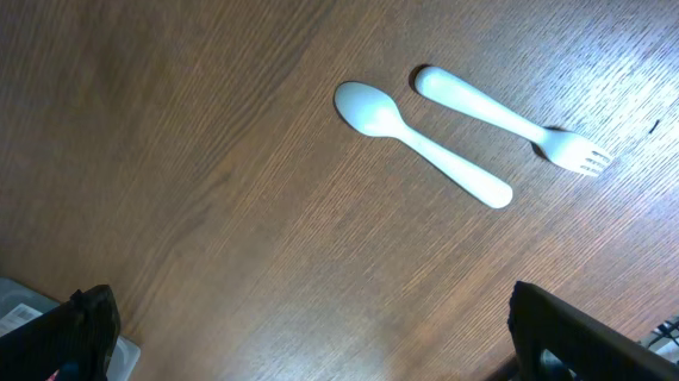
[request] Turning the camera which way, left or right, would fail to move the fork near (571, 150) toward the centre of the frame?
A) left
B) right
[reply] A
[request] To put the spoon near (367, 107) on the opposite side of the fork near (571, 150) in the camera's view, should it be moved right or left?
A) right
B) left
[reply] A
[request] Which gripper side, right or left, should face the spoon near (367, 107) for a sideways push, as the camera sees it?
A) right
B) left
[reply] A
